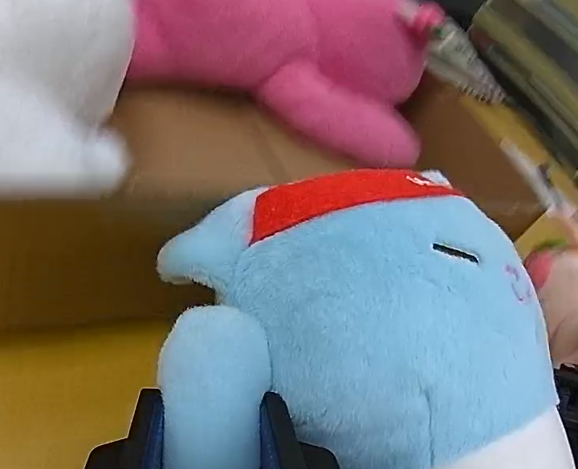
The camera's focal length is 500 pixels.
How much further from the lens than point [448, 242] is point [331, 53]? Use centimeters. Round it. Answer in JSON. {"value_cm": 24}
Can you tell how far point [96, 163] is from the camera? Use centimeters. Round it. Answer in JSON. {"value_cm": 19}
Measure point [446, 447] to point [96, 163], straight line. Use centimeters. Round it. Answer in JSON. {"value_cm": 16}
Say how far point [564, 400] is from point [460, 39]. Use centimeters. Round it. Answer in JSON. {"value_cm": 84}
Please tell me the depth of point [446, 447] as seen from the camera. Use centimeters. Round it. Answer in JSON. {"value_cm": 11}
